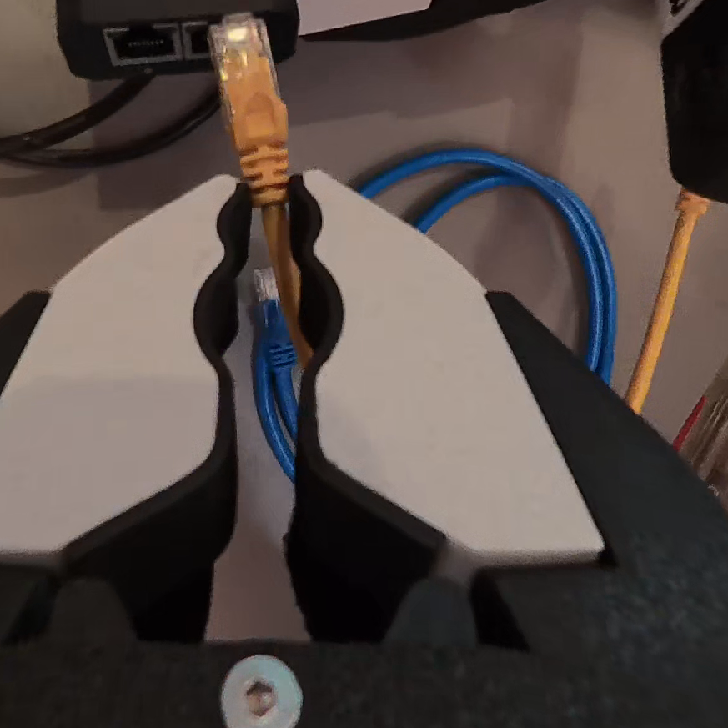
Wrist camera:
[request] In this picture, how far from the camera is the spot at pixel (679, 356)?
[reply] 0.328 metres
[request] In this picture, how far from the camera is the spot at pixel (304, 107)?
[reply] 0.237 metres
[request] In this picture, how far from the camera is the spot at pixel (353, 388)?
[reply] 0.082 metres
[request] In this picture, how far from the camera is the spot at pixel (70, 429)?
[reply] 0.074 metres
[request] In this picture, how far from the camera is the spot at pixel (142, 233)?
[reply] 0.101 metres
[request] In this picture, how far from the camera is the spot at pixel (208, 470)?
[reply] 0.072 metres
